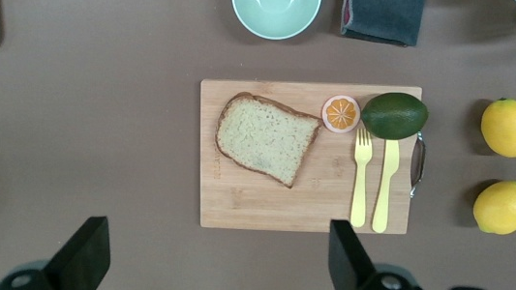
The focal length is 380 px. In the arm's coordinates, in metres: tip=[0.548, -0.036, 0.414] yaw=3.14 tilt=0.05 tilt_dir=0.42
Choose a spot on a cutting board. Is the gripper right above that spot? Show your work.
Cutting board: at (239, 197)
Spot straight below the gripper: (248, 96)
Gap right in the image ≈ -0.017 m
Gap up in the image ≈ -0.164 m
Image right, in the arm's axes = (cos(yaw), sin(yaw)) = (cos(3.14), sin(3.14)) = (-1.000, 0.002)
Image up, in the arm's axes = (-sin(yaw), cos(yaw)) = (-0.002, -1.000)
Move = gap right * image right + gap up * image up = -0.017 * (-1.000, 0.002) + (-0.164) * (-0.002, -1.000) = (0.017, 0.164) m
New position = tip + move = (0.548, -0.036) + (0.017, 0.164) = (0.565, 0.128) m
Length of the move = sqrt(0.017^2 + 0.164^2) = 0.165 m
Lined up (within 0.02 m)? 0.165 >= 0.02, so no
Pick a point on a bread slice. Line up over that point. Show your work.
Bread slice: at (267, 136)
Spot straight below the gripper: (248, 96)
Gap right in the image ≈ 0.028 m
Gap up in the image ≈ -0.061 m
Image right, in the arm's axes = (cos(yaw), sin(yaw)) = (cos(3.14), sin(3.14)) = (-1.000, 0.002)
Image up, in the arm's axes = (-sin(yaw), cos(yaw)) = (-0.002, -1.000)
Move = gap right * image right + gap up * image up = 0.028 * (-1.000, 0.002) + (-0.061) * (-0.002, -1.000) = (-0.028, 0.061) m
New position = tip + move = (0.548, -0.036) + (-0.028, 0.061) = (0.520, 0.025) m
Length of the move = sqrt((-0.028)^2 + 0.061^2) = 0.067 m
Lined up already (within 0.02 m)? 0.067 >= 0.02, so no
